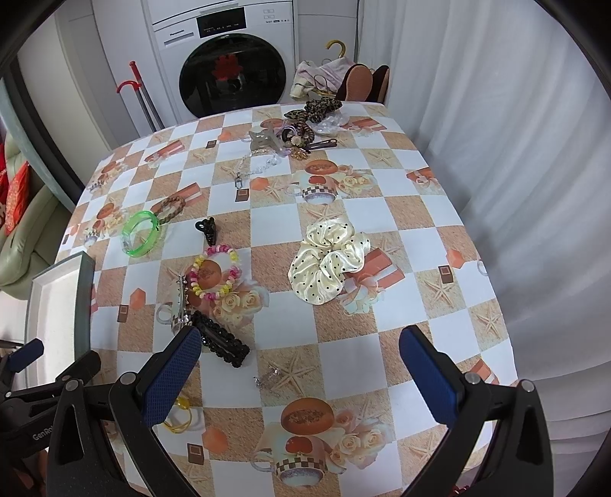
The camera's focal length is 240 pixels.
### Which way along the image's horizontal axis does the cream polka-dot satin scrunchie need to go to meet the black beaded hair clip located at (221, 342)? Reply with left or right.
left

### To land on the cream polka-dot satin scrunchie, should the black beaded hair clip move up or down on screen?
up

